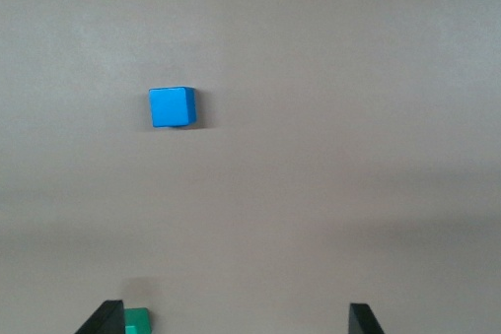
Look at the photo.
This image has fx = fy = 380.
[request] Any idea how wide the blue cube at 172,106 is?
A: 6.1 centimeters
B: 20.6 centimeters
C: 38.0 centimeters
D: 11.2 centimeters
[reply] A
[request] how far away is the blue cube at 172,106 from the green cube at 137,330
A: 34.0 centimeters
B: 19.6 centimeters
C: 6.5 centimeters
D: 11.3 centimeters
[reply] A
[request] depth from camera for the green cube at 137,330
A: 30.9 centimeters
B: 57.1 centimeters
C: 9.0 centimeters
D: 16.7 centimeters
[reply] B
